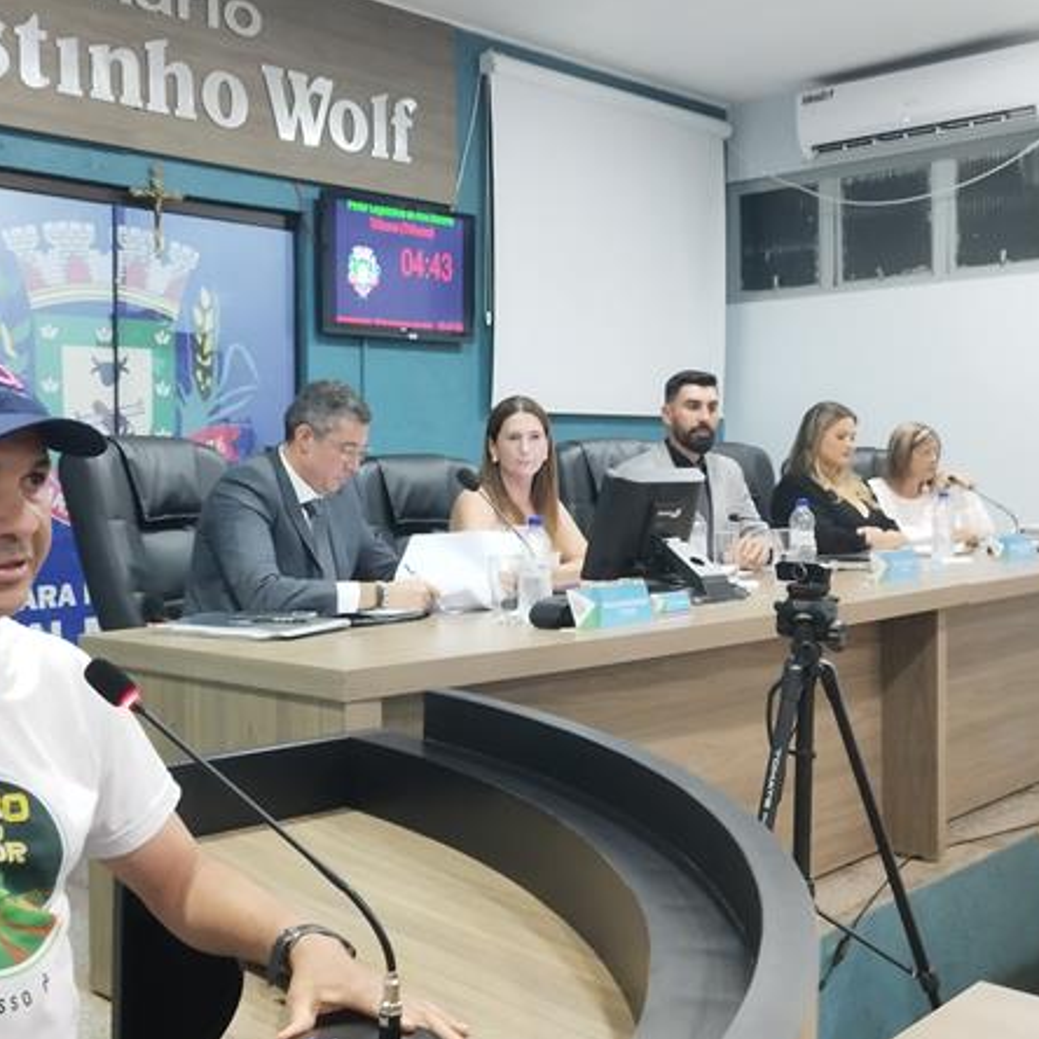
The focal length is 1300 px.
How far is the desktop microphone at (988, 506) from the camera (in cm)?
491.0
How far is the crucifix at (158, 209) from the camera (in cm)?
498.1
